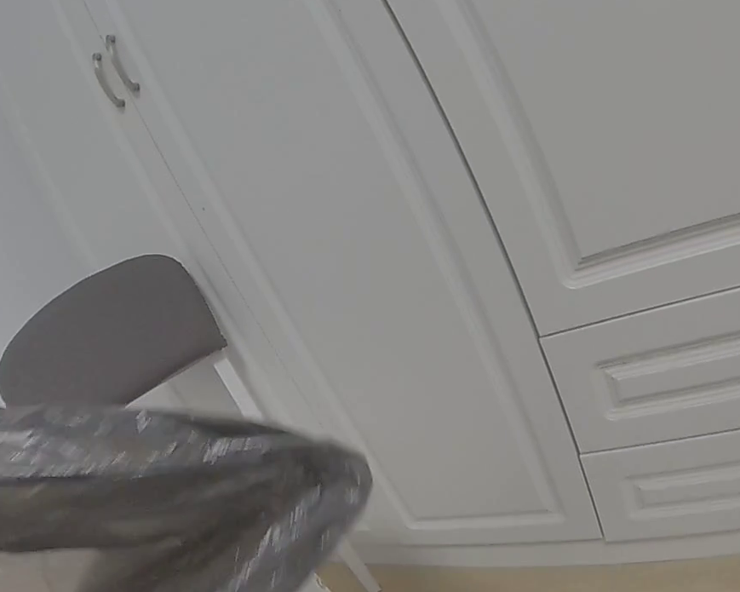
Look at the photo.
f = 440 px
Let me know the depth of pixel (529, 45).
around 0.396 meters
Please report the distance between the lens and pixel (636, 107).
around 0.371 meters
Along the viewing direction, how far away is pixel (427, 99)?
around 0.461 meters
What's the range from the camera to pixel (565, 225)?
around 0.443 meters
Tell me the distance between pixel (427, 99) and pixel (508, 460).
around 0.482 meters
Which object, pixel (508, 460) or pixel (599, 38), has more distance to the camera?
pixel (508, 460)
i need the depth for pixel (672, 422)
around 0.449 meters
